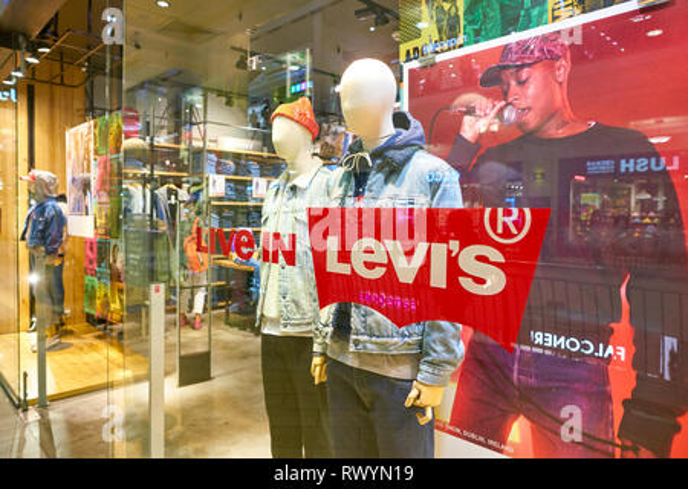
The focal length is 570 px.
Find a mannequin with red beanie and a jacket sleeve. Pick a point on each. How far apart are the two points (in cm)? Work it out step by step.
Mannequin with red beanie: pixel (291, 291), depth ≈ 195.7 cm
Jacket sleeve: pixel (442, 330), depth ≈ 161.9 cm
Offset in the image plane ≈ 47.0 cm
Depth offset = 195.7 - 161.9 = 33.8 cm
Straight-line distance = √(offset in the image plane² + depth offset²) = √(47.0² + 33.8²) = 57.9 cm
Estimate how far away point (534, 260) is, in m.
1.47
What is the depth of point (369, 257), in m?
1.73
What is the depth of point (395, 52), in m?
1.69
